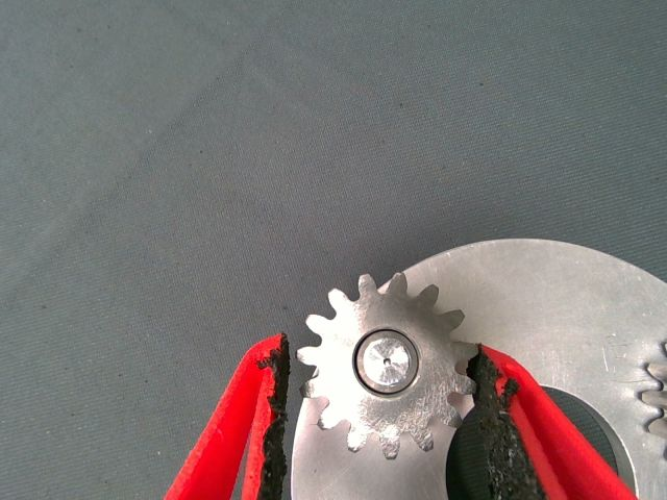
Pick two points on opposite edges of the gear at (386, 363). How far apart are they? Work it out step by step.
Physical size ≈ 3.4 cm
Endpoints: (383, 293), (392, 457)
Size in the image = √((392 − 383)² + (457 − 293)²) = 164 px
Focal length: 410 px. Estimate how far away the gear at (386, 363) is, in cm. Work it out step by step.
Distance from the camera = focal length × physical size / size in the image = 410 × 3.4 / 164 = 8.5 cm
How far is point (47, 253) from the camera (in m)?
0.136
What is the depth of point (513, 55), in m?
0.141
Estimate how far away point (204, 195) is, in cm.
13.7
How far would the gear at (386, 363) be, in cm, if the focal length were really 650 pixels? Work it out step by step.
Distance from the camera = focal length × physical size / size in the image = 650 × 3.4 / 164 = 13.5 cm
